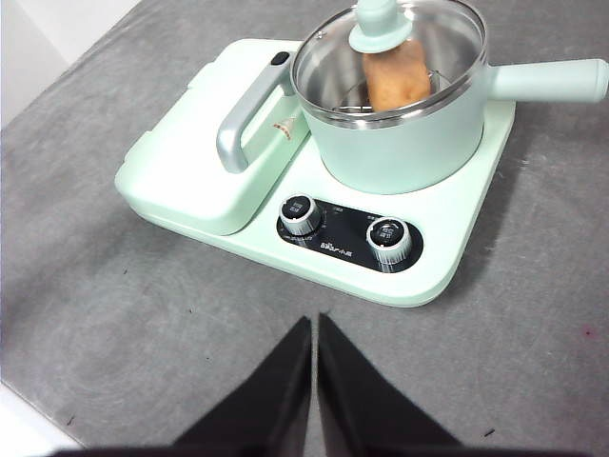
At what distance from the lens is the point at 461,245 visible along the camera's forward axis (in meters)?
0.332

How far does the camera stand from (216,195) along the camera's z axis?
390 mm

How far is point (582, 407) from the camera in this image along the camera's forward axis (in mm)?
294

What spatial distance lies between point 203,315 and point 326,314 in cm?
12.7

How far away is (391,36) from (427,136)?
0.262 ft

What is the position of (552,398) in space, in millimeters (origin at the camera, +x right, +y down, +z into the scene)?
(168, 120, 302)

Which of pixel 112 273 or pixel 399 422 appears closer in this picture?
pixel 399 422

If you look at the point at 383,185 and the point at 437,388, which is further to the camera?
the point at 383,185

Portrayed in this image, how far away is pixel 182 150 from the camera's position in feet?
1.444

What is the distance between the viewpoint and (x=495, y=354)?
32.8 centimetres

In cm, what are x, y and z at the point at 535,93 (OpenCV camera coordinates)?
(16.9, -10.1, 32.8)

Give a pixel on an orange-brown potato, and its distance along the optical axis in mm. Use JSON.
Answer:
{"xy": [397, 77], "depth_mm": 342}

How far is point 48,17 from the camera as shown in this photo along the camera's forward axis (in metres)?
1.211

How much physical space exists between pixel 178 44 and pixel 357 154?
575 mm

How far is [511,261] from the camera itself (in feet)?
1.207

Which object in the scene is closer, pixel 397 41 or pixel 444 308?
pixel 397 41

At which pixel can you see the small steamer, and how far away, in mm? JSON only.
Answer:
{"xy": [400, 133], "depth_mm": 316}

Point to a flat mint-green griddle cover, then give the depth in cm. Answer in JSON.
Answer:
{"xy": [205, 143], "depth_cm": 43.6}

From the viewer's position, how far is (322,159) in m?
0.424

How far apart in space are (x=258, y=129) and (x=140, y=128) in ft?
1.070

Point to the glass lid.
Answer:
(381, 57)
